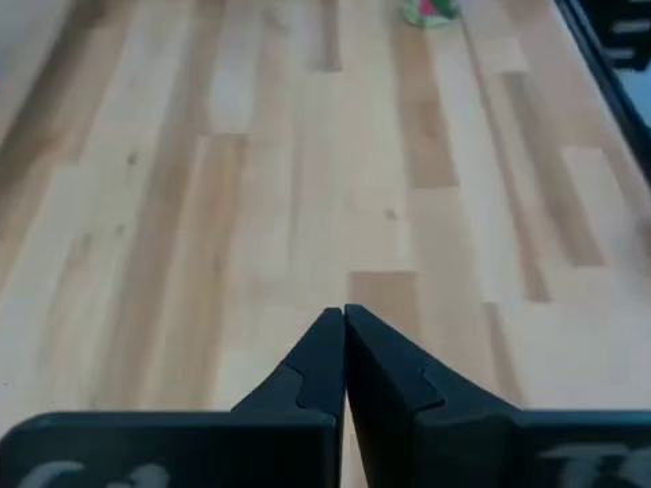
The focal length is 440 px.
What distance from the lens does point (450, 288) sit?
0.311 m

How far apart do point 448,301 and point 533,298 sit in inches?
2.26

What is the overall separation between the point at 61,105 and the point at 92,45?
0.323ft

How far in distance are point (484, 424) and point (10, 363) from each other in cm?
34.5

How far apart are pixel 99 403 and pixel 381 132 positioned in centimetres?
30.4

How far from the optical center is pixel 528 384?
0.900 feet

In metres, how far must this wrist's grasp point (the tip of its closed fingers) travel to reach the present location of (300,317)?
0.195

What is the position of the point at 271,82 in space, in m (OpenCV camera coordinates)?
(-0.054, -0.161, 0.433)

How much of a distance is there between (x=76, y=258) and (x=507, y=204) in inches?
13.34

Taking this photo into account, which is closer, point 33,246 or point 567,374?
point 567,374

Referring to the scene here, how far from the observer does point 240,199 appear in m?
0.358

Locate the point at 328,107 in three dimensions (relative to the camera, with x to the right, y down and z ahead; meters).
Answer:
(0.002, -0.127, 0.411)

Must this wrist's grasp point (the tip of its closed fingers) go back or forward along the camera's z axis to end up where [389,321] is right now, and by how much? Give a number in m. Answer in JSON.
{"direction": "forward", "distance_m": 0.189}

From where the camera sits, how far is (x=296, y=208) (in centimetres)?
35.2

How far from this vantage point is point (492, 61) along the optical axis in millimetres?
436

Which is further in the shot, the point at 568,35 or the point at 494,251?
the point at 568,35

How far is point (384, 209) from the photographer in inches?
13.71

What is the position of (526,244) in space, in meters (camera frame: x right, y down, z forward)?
(0.146, 0.001, 0.328)

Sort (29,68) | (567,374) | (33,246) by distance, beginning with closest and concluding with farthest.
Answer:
1. (567,374)
2. (33,246)
3. (29,68)

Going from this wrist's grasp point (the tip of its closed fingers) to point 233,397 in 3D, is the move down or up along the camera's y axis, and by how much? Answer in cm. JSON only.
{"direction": "down", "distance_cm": 7.7}

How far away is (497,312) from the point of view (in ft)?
0.985

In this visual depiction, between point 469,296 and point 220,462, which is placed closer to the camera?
point 220,462

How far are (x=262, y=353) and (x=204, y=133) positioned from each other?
0.218 m

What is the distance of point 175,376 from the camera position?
281 mm

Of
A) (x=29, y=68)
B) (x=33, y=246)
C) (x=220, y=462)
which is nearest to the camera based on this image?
(x=220, y=462)

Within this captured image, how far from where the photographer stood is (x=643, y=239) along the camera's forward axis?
12.89 inches

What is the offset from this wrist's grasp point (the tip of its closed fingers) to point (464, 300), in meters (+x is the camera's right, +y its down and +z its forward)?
(0.091, 0.018, 0.196)
